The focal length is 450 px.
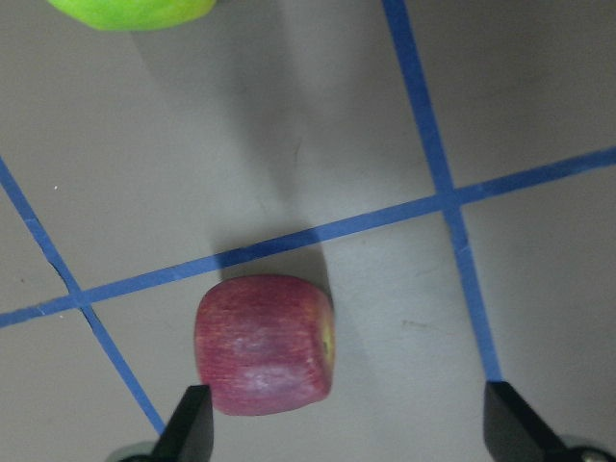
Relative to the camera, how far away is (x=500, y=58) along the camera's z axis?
18.9 centimetres

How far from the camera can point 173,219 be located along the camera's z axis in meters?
0.229

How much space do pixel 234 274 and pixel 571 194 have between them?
0.572 ft

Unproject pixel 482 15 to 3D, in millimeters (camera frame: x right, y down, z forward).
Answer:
(70, -89, 184)

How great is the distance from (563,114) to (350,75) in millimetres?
96

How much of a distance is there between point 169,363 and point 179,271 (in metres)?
0.066

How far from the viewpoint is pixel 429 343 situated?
251mm

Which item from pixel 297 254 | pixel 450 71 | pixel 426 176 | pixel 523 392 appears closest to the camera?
pixel 450 71

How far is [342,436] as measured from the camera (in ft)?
0.953

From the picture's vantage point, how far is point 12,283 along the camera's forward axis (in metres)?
0.253

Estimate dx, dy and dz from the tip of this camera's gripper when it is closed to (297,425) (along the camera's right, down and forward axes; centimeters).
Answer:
(-2.1, 6.8, 12.8)

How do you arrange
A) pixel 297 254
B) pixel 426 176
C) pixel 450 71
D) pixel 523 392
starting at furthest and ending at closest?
1. pixel 523 392
2. pixel 297 254
3. pixel 426 176
4. pixel 450 71

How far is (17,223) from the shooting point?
23.8 cm

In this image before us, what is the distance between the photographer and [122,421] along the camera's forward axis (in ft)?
0.966

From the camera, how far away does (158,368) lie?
27.6cm

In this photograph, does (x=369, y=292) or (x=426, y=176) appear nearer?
(x=426, y=176)

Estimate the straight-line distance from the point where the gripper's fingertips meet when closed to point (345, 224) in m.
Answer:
0.090

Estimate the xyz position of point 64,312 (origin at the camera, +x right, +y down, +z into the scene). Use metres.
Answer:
(-0.145, 0.048, 0.260)

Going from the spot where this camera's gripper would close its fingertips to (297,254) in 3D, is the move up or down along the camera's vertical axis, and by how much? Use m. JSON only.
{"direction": "up", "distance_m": 0.046}

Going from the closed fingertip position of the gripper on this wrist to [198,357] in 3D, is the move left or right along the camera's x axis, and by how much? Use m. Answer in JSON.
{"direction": "left", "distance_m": 0.070}

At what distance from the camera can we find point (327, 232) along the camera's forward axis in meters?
0.229

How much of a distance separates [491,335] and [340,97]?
155mm

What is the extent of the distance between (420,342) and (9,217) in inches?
9.21

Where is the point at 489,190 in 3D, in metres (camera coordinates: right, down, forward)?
(0.085, -0.019, 0.215)

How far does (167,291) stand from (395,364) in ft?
0.449

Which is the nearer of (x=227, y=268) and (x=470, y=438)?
(x=227, y=268)

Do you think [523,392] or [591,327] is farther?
[523,392]
